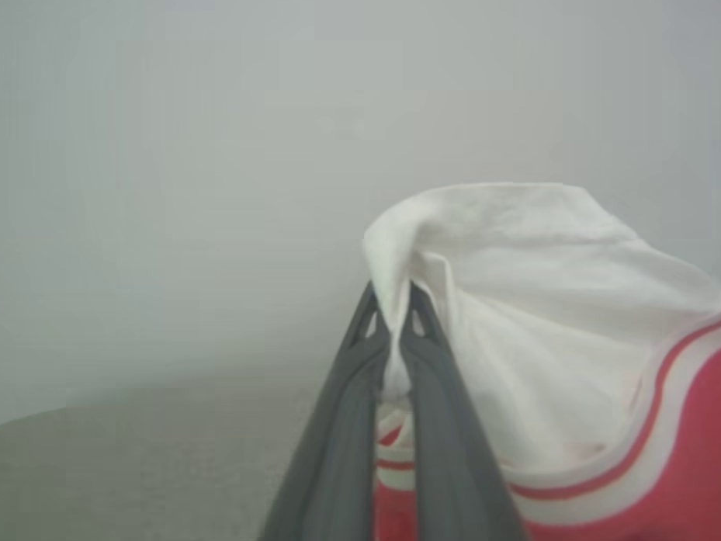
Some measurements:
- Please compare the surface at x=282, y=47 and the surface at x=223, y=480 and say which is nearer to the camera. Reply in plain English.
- Between the surface at x=282, y=47 and the surface at x=223, y=480, the lens is nearest to the surface at x=223, y=480.
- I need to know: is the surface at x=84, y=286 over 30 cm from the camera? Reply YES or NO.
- YES
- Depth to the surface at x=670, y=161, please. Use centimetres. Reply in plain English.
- The distance between the lens and the surface at x=670, y=161 is 48.9 cm.
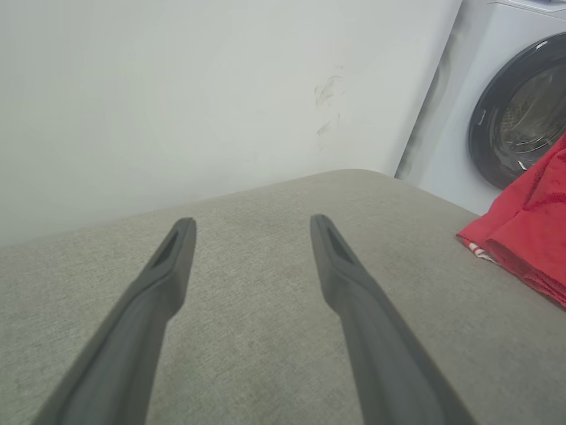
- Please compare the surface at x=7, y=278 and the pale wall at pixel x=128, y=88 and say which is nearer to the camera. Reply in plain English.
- Between the surface at x=7, y=278 and the pale wall at pixel x=128, y=88, the lens is nearest to the surface at x=7, y=278.
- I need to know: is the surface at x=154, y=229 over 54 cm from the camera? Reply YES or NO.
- NO
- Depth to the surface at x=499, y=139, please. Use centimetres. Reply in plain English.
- The distance between the lens and the surface at x=499, y=139 is 91.6 cm.
